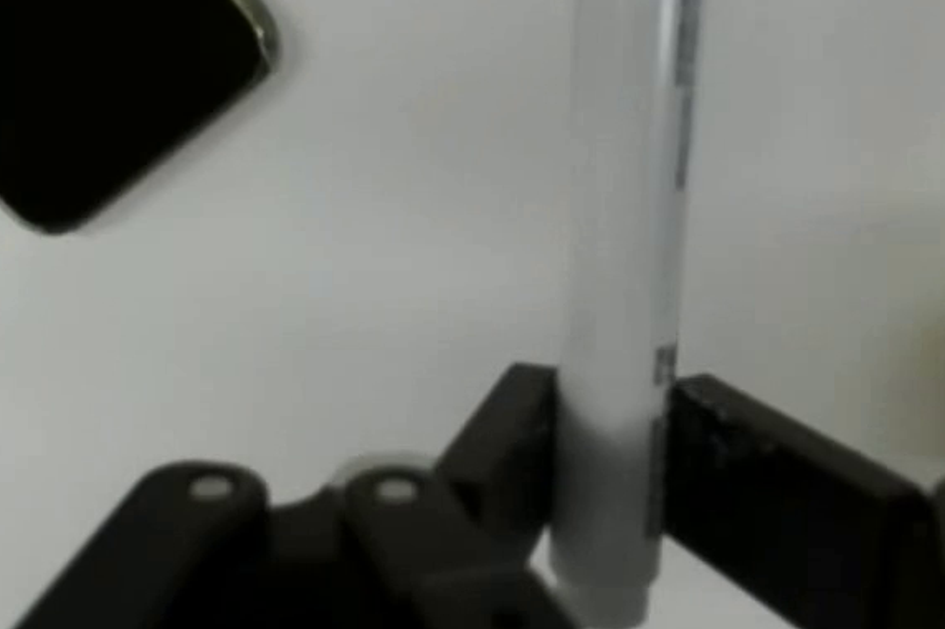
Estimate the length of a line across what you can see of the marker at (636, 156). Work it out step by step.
Physical span ~ 1.4 cm
Edge pixels: (573, 153), (688, 160)
Span in pixels = sqrt((688 - 573)**2 + (160 - 153)**2) = 115 px
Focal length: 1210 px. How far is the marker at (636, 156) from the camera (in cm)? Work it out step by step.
Depth = focal length * physical span / span in pixels = 1210 * 1.4 / 115 = 14.7 cm
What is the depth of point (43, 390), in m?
0.295
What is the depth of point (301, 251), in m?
0.273
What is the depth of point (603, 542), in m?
0.155
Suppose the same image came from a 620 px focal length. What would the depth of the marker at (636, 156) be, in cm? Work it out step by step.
Depth = focal length * physical span / span in pixels = 620 * 1.4 / 115 = 7.5 cm
